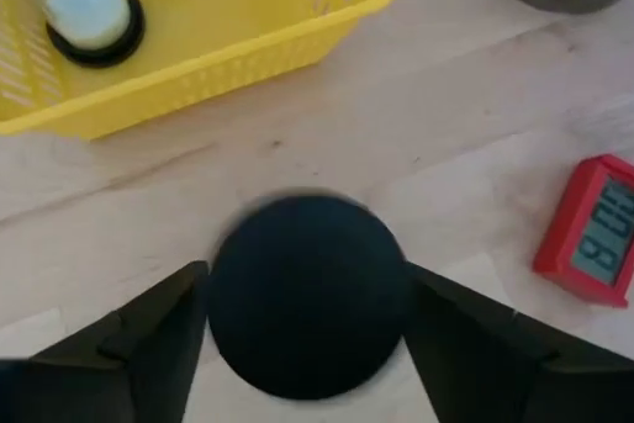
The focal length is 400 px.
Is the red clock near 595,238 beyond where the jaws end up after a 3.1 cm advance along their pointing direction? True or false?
True
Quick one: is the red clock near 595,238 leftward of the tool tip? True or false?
False
